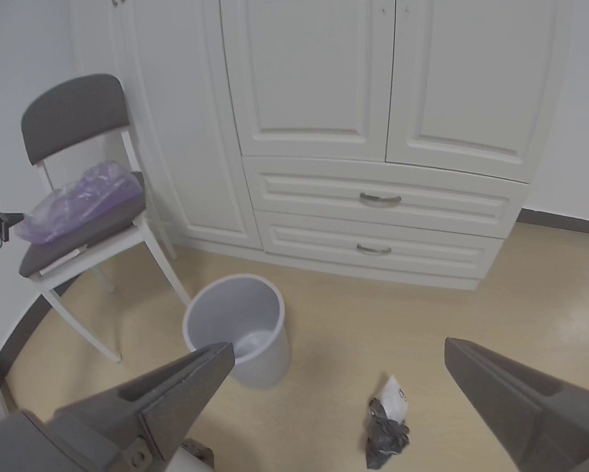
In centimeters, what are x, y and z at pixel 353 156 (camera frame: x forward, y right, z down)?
(53.6, 14.3, -19.8)

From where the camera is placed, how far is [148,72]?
562 millimetres

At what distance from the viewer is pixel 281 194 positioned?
68.4 centimetres

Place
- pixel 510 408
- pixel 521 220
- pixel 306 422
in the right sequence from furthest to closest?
pixel 521 220 → pixel 306 422 → pixel 510 408

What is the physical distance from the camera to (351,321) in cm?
68.5

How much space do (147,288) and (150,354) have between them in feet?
1.029

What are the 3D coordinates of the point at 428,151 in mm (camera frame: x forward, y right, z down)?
(457, 307, -199)

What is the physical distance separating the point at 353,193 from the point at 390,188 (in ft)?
0.328

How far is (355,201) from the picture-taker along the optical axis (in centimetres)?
61.4

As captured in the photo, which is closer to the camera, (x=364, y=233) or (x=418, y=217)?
(x=418, y=217)

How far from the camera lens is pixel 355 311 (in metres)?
0.713

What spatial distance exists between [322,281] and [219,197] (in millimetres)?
469

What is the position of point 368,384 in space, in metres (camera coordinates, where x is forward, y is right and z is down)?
(0.526, 0.183, 0.397)

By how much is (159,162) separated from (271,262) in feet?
1.877

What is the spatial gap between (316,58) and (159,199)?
81.5cm

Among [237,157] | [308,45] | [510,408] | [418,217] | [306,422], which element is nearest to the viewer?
[510,408]

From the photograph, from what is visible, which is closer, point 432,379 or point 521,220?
point 432,379

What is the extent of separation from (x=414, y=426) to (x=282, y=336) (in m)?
0.398

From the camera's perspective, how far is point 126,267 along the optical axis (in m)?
1.015

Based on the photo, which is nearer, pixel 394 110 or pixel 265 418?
pixel 394 110

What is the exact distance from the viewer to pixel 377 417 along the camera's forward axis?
40.9 cm

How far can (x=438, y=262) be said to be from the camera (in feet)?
2.097

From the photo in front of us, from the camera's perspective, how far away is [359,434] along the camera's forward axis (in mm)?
433
